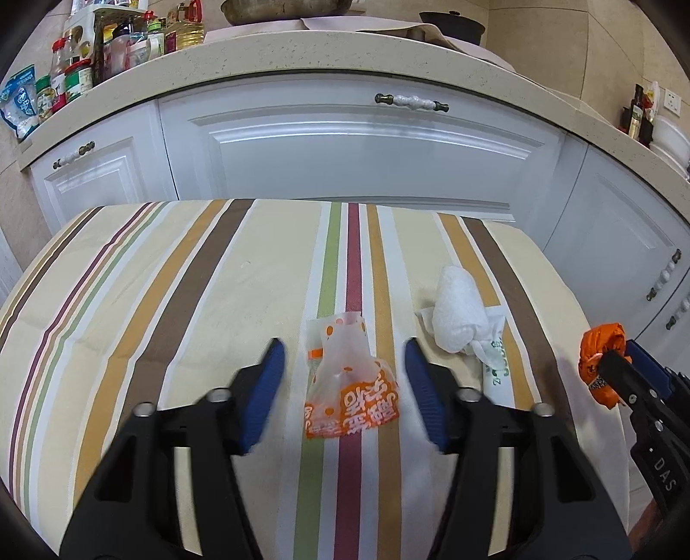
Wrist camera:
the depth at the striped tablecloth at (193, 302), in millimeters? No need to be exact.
189
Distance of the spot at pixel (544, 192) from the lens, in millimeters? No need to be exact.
502
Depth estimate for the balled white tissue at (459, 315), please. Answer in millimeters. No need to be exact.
155
